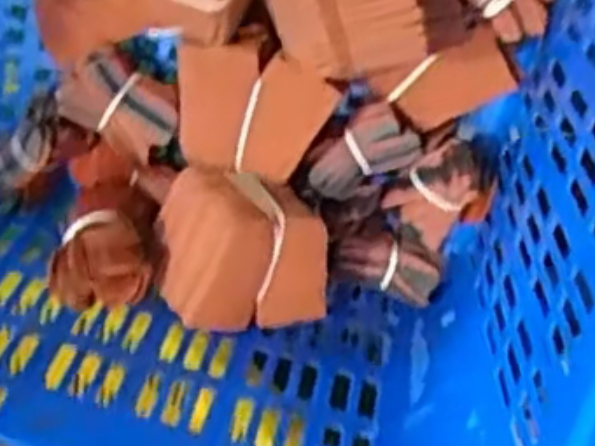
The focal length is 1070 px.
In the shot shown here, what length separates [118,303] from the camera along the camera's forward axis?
2.145 feet

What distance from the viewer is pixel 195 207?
2.150 feet

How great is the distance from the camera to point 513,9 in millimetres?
649

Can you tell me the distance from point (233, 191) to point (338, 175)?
86 mm

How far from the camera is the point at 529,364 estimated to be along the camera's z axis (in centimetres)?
54.5

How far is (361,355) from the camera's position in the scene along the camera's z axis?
0.67 m

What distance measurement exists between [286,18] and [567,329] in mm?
256

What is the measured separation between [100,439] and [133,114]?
0.740 feet

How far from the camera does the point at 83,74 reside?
68.2 centimetres

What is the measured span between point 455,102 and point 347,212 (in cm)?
9.9

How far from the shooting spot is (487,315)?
64.8cm

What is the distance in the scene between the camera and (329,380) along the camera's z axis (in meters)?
0.66

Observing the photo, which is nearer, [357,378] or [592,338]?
[592,338]

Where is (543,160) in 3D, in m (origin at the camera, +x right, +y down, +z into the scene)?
(0.136, -0.035, 0.607)

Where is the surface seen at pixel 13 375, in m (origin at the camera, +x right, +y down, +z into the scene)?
(-0.158, 0.085, 0.587)

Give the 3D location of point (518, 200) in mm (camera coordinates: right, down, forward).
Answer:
(130, -13, 642)

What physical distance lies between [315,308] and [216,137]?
127 millimetres

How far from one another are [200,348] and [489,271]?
18.4 cm

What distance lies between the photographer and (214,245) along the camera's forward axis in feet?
2.09
